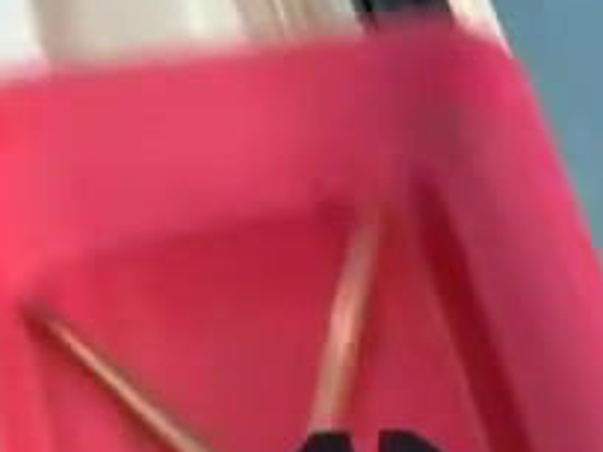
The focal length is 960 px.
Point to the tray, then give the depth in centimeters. (557, 367), 21.9 cm
